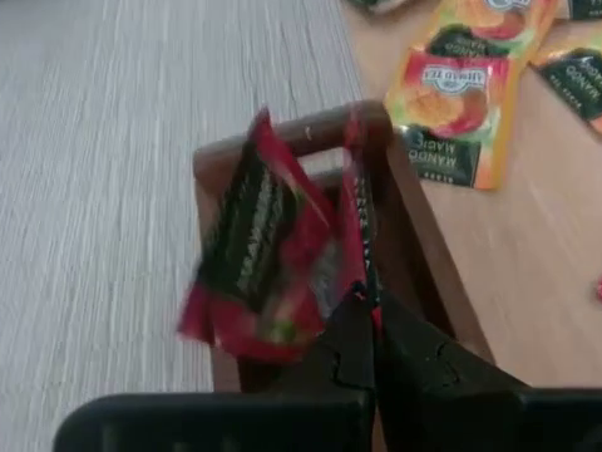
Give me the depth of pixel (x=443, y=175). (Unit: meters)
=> around 0.192 meters
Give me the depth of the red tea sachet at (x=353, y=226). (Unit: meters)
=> around 0.110 meters
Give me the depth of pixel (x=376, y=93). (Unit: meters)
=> around 0.225 meters
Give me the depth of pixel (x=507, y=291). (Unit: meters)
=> around 0.162 meters
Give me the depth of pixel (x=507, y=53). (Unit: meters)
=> around 0.215 meters
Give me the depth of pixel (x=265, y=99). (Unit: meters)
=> around 0.239 meters
